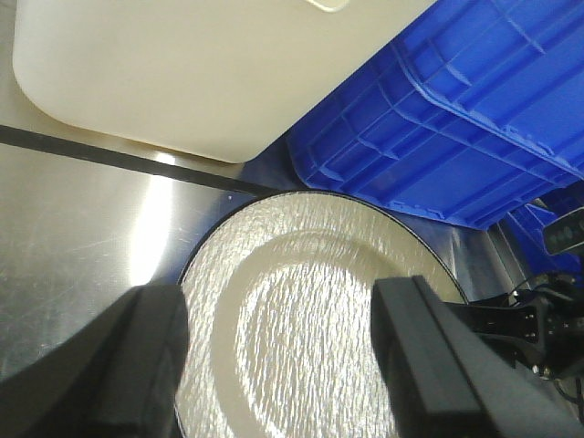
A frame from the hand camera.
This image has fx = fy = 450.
[request] How far is point x=69, y=160 from me, looking through this camera in metres?
[reply] 0.330 meters
[request] what depth is point x=265, y=41 at
Answer in metres.
[reply] 0.300 meters
[request] Give an estimate of the distance between the disk at x=310, y=319 and point x=213, y=331. Answer in metres.
[reply] 0.079 meters
[request] Depth of the disk at x=310, y=319 from the viewer in metres?
[reply] 0.322 meters
[request] Between point x=149, y=47 and point x=368, y=242, which is nearer the lens?
[reply] point x=149, y=47
[request] Please report the distance between the lens and point x=417, y=265. Answer in metres.
[reply] 0.363 meters
[request] depth from camera for point x=213, y=331
Answer in metres.
[reply] 0.273 meters
